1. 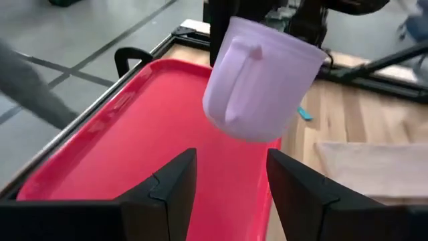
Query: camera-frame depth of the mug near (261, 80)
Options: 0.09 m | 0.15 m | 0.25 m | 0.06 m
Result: 0.15 m
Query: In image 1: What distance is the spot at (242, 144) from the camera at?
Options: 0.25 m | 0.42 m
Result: 0.42 m
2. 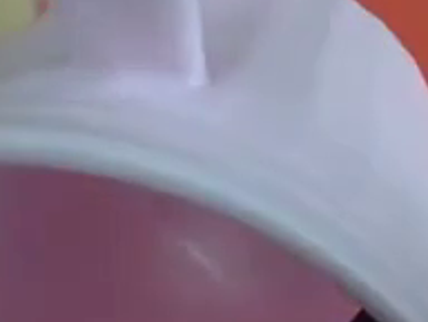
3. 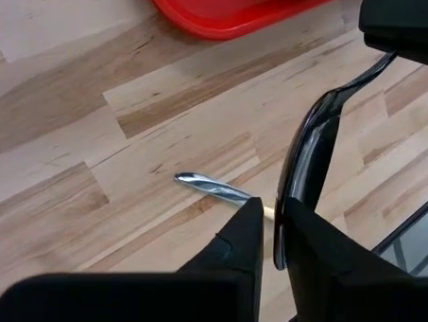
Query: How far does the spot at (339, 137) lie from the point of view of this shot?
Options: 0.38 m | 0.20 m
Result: 0.38 m
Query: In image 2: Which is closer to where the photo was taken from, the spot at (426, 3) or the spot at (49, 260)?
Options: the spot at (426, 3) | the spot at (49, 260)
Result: the spot at (49, 260)
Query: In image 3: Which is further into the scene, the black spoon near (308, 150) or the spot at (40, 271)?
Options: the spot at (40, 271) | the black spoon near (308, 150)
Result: the spot at (40, 271)
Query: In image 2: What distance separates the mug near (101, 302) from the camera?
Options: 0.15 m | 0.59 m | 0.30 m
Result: 0.15 m
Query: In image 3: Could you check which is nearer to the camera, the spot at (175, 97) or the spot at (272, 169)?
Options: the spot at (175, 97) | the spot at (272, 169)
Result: the spot at (175, 97)
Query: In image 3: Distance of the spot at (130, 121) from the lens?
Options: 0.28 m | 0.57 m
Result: 0.28 m
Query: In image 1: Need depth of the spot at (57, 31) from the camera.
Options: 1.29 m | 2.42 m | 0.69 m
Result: 2.42 m
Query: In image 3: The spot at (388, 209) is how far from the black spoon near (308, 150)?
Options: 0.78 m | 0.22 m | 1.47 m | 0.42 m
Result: 0.42 m
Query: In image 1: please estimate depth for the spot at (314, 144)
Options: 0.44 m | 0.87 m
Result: 0.44 m
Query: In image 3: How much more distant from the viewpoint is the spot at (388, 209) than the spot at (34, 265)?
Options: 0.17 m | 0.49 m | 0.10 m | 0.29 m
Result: 0.17 m
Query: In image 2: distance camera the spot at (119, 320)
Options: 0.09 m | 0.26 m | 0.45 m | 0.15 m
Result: 0.15 m
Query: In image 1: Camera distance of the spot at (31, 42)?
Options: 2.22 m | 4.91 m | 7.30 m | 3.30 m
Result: 2.22 m
